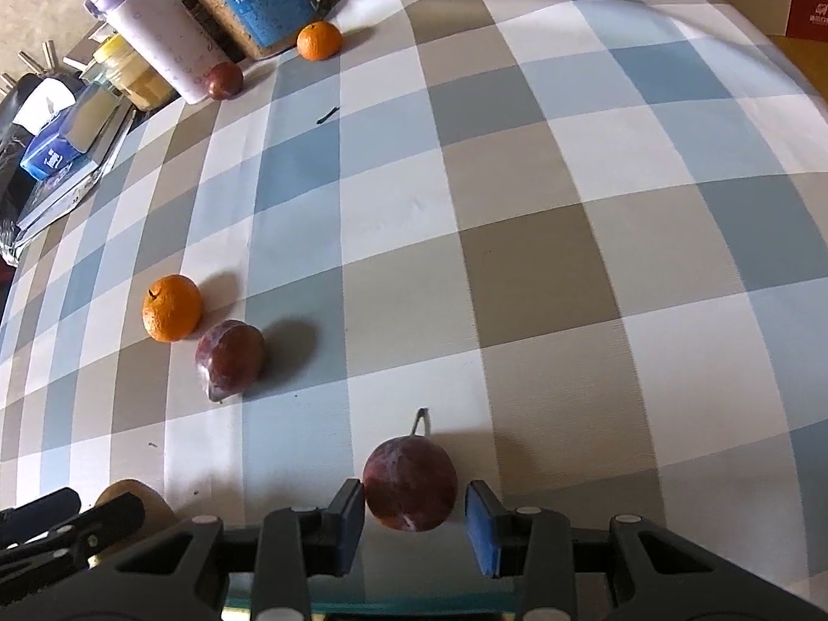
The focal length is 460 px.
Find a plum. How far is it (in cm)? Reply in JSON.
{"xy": [409, 475], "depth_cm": 15.1}
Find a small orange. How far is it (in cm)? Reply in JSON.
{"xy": [172, 308], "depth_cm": 23.6}
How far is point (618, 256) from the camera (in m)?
0.186
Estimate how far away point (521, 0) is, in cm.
25.4
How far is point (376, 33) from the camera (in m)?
0.301
